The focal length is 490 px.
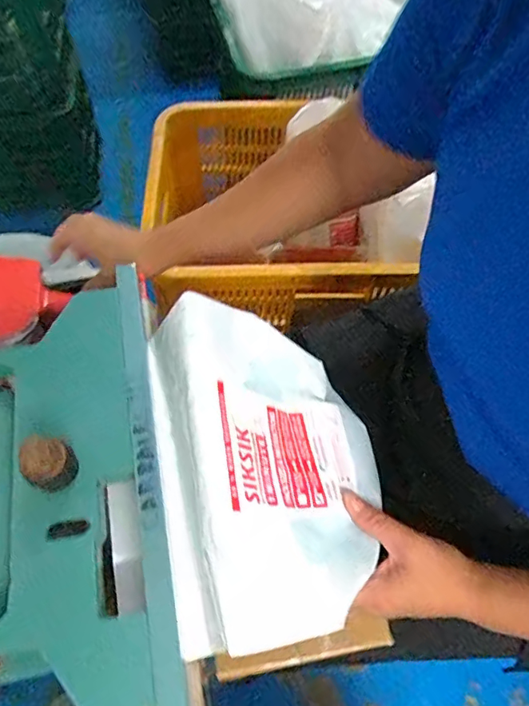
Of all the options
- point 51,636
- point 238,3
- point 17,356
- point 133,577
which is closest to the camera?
point 51,636

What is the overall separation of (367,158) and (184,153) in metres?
0.488

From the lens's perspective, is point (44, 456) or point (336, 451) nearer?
point (44, 456)

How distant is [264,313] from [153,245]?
0.821 ft

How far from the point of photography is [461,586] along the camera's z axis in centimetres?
34.9

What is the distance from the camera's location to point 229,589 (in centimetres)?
28.6

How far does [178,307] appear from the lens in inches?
15.38

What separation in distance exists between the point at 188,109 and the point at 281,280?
0.362 meters

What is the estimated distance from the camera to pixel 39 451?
297mm

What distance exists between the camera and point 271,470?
35.1 centimetres

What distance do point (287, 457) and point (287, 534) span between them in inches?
2.30

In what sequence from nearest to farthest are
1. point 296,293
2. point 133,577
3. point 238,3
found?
point 133,577
point 296,293
point 238,3

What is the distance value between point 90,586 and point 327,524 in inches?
6.69

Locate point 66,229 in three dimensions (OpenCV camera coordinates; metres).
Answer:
(-0.222, -0.137, 0.550)

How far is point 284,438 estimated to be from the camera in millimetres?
380

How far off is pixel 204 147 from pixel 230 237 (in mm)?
445

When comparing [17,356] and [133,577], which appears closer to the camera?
[133,577]

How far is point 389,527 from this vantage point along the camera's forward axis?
1.181ft

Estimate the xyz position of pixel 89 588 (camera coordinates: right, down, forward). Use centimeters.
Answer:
(-10.9, 14.7, 29.0)

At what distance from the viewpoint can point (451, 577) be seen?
1.148 ft

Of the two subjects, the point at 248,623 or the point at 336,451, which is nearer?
the point at 248,623

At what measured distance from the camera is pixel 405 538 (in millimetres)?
358

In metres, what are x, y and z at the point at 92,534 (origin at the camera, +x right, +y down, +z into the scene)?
(-0.112, 0.119, 0.305)
